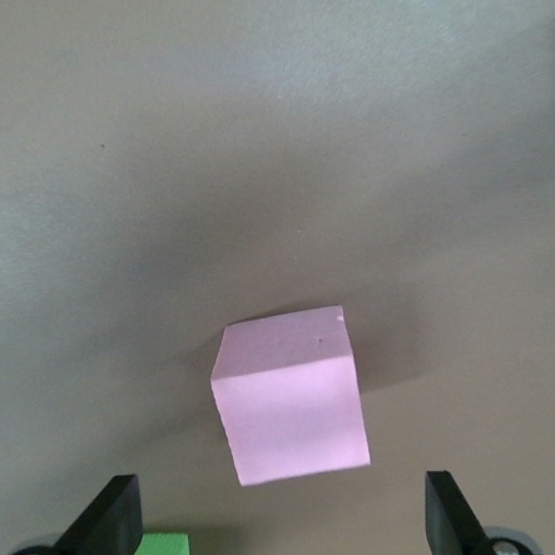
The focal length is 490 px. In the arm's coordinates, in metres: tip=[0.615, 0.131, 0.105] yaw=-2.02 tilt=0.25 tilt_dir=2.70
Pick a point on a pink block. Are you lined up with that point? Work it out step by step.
Pink block: pixel (283, 381)
Going straight down, the gripper lands at: (289, 410)
Offset right in the picture ≈ -0.002 m
Offset up in the picture ≈ 0.013 m
Picture right, in the arm's axes = (cos(yaw), sin(yaw)) = (cos(-2.02), sin(-2.02)) = (-0.434, -0.901)
Picture up, in the arm's axes = (-sin(yaw), cos(yaw)) = (0.901, -0.434)
Move = offset right × picture right + offset up × picture up = -0.002 × (-0.434, -0.901) + 0.013 × (0.901, -0.434) = (0.013, -0.004) m
Target = tip + move = (0.615, 0.131) + (0.013, -0.004) = (0.628, 0.127) m
Distance to move = √(0.013² + (-0.004)²) = 0.014 m
Lined up (within 0.02 m)? 0.014 < 0.02, so yes
